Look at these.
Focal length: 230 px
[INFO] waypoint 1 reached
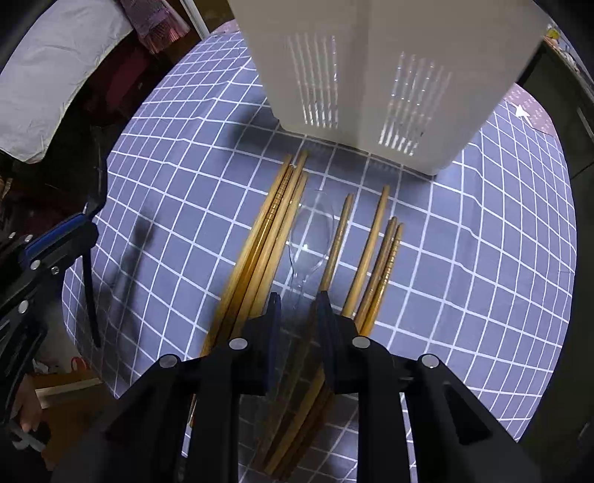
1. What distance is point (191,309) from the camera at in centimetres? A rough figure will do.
The camera depth at point (191,309) is 17cm.
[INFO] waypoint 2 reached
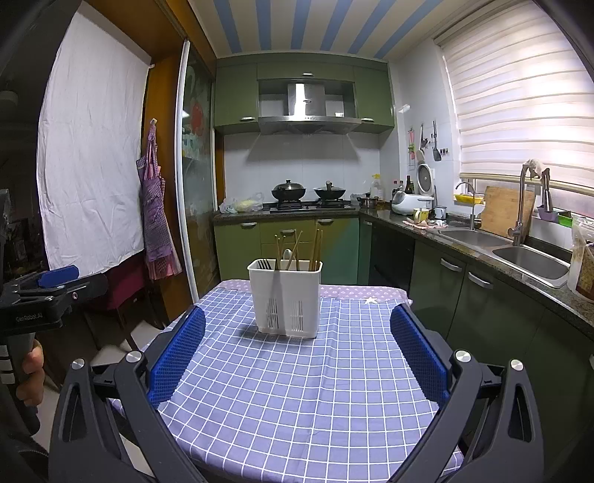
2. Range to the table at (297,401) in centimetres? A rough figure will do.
The table at (297,401) appears at a camera distance of 30cm.
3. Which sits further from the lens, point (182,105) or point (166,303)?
Comparing point (166,303) with point (182,105), the object at greater depth is point (166,303).
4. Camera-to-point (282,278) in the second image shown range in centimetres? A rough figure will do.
Along the camera's viewing axis, point (282,278) in the second image shown is 44cm out.
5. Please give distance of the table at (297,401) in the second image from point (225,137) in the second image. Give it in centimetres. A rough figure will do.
Straight-line distance, the table at (297,401) in the second image to point (225,137) in the second image: 251cm.
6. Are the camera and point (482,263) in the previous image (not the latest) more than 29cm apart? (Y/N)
N
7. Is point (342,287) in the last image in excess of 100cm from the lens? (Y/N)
N
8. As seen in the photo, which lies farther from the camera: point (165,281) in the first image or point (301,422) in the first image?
Measured from the camera, the farther of point (165,281) in the first image and point (301,422) in the first image is point (165,281) in the first image.
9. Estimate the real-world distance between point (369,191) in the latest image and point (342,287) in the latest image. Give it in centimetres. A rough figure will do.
Between point (369,191) in the latest image and point (342,287) in the latest image, the distance is 206cm.
